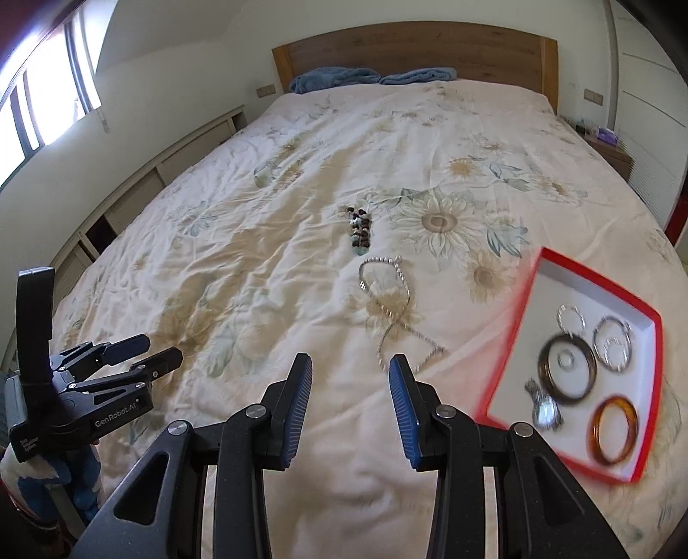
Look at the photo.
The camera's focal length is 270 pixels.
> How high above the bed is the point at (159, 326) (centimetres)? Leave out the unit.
2.6
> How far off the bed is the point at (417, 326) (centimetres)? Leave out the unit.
0.0
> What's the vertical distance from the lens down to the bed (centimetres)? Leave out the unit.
23.4
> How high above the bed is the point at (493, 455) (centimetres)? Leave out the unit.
15.2
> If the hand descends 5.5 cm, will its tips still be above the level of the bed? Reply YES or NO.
YES.
